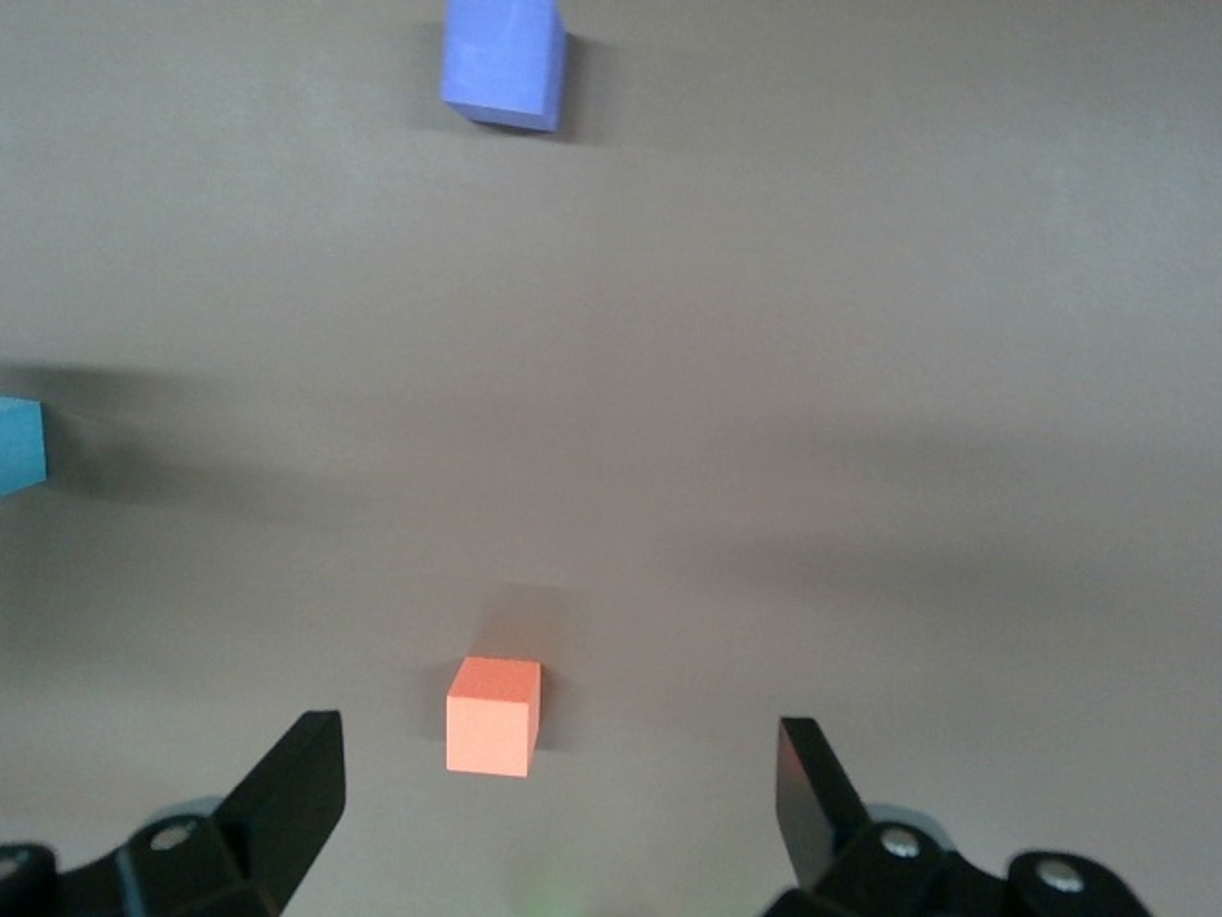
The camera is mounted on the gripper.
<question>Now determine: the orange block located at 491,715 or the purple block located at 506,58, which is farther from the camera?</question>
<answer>orange block</answer>
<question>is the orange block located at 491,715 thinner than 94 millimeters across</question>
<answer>yes</answer>
